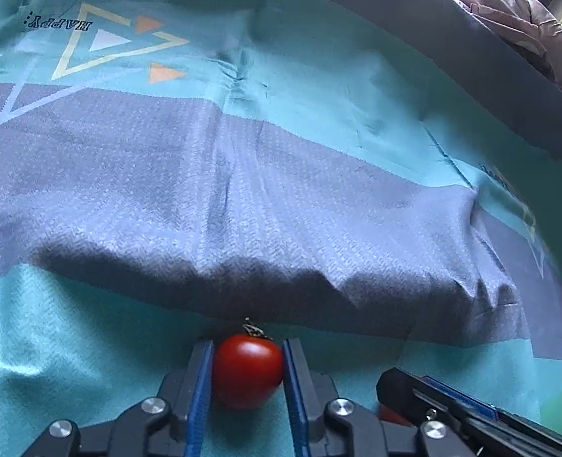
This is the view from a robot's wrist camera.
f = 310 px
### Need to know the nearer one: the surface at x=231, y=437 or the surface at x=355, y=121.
The surface at x=231, y=437

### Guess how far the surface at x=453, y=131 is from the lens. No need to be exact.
About 15 inches

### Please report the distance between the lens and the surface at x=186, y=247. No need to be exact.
About 5 inches

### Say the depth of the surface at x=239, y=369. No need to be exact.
About 4 inches

